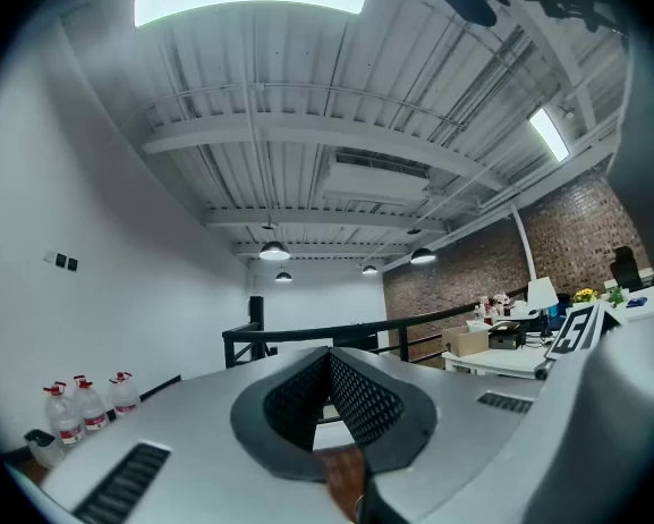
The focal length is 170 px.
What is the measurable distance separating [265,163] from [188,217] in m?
1.51

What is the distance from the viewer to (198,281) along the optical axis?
259.7 cm

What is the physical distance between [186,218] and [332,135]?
7.957 ft

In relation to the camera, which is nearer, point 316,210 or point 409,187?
point 409,187

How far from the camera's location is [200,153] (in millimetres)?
1654

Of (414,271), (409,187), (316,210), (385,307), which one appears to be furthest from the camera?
(385,307)

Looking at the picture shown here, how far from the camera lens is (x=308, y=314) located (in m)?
5.66

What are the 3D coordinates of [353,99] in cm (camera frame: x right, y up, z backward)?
(25.9, 162.9, -129.9)

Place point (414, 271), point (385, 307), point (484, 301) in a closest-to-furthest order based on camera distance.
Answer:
point (484, 301), point (414, 271), point (385, 307)

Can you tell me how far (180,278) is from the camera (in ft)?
6.88

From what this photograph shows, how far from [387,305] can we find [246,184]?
6.15m

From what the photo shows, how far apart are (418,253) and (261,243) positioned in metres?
4.03

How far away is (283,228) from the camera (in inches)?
155.92

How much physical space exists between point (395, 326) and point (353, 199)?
188.8 centimetres

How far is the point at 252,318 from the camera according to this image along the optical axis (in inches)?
81.08

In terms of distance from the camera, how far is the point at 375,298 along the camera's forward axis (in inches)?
245.88

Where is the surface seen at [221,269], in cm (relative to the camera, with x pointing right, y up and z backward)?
(-241.7, -18.0, -356.8)

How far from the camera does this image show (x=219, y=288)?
11.152 ft

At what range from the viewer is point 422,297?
15.376 ft

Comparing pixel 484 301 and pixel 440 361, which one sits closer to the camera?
pixel 484 301

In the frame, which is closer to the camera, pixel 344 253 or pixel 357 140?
pixel 357 140

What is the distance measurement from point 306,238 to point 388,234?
7.525 ft

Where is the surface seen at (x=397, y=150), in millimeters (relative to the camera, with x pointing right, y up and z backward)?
(789, 1253, -1624)
